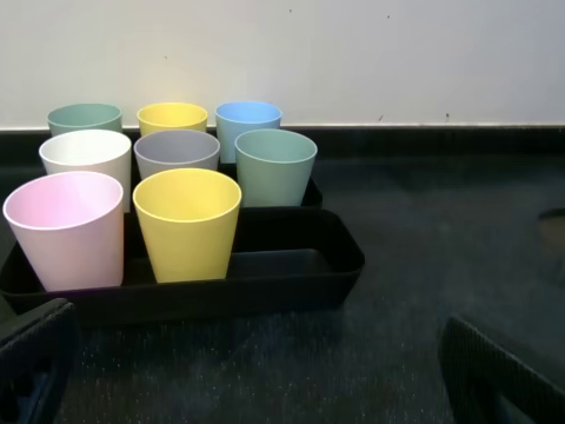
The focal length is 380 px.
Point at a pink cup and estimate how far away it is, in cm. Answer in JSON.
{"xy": [62, 211], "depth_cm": 28.5}
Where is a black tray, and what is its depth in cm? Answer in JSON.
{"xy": [298, 259], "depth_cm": 34.4}
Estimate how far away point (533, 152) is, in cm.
56.7
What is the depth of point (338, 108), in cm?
49.4
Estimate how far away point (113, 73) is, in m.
0.43
